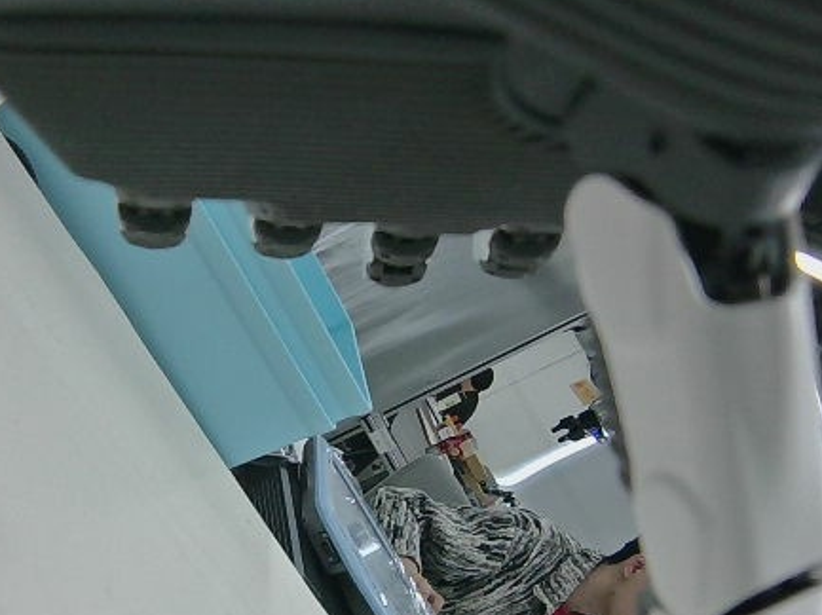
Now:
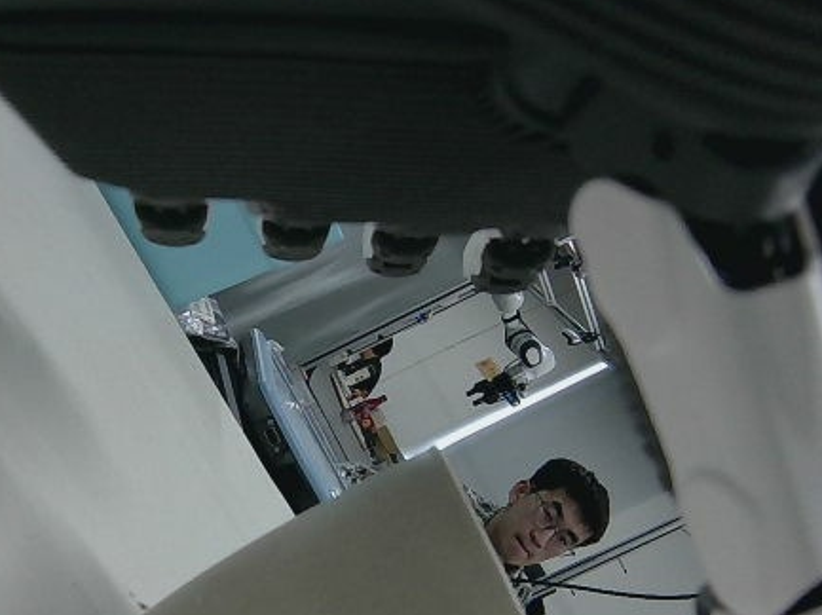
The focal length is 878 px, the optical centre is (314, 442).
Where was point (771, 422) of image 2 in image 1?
moved
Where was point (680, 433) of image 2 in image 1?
on the gripper
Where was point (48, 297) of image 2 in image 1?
[120, 536]
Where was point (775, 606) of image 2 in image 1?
on the gripper
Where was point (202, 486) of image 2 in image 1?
out of view
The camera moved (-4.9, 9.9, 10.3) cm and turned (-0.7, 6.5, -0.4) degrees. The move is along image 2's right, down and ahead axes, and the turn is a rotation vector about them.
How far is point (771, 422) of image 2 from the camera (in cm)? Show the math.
Match in image 1: it moved, so can't triangulate
Depth by eye ≈ 7.4 cm
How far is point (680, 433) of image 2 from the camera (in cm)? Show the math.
Match in image 1: it moves with the camera, so can't triangulate
Depth by eye ≈ 8.1 cm
